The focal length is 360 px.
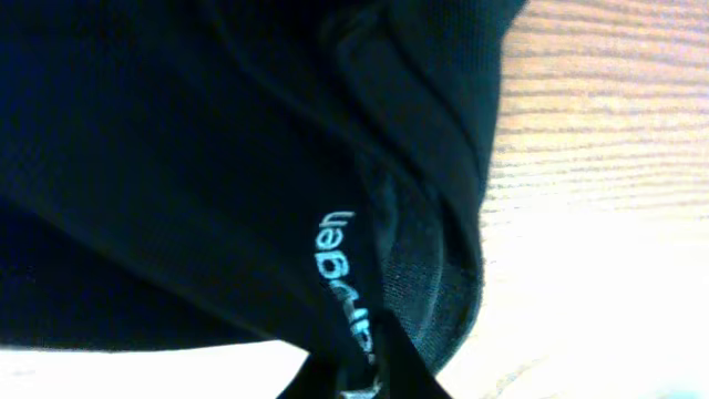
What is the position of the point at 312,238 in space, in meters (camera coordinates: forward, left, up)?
(0.086, 0.011, -0.009)

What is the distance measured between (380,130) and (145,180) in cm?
5.1

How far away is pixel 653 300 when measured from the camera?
0.179 m

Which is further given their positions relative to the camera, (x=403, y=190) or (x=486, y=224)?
(x=486, y=224)

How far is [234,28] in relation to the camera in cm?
6.8

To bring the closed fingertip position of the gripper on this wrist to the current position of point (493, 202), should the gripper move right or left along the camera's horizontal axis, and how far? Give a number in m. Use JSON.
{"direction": "right", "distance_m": 0.043}

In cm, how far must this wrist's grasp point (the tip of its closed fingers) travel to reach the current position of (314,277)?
1.9

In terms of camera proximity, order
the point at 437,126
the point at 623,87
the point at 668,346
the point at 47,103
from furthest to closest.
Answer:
the point at 668,346
the point at 623,87
the point at 437,126
the point at 47,103

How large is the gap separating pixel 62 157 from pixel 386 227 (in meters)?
0.069

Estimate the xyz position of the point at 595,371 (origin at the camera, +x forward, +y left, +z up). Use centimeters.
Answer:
(18.7, -12.5, -9.0)

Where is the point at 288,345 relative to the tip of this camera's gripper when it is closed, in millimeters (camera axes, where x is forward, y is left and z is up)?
(8, 19, -8)

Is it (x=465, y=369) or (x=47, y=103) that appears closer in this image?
(x=47, y=103)

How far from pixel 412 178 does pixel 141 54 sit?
62 millimetres

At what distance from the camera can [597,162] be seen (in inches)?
4.78

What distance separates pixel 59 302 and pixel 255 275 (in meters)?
0.041

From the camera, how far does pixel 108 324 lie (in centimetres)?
8.2

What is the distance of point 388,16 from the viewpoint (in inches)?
2.94

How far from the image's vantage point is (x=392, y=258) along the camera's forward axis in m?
0.095

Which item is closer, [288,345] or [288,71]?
[288,71]

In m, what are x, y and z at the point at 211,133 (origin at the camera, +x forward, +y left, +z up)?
(0.075, 0.030, 0.014)

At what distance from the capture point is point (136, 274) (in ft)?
0.259

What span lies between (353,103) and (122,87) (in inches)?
1.78

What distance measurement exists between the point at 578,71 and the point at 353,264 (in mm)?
85

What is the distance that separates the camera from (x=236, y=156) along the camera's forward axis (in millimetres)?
78

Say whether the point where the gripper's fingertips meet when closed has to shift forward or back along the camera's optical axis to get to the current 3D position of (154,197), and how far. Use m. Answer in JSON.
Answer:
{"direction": "back", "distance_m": 0.021}

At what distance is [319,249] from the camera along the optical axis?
0.286 ft

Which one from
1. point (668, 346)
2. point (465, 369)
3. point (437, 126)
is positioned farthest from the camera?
point (668, 346)
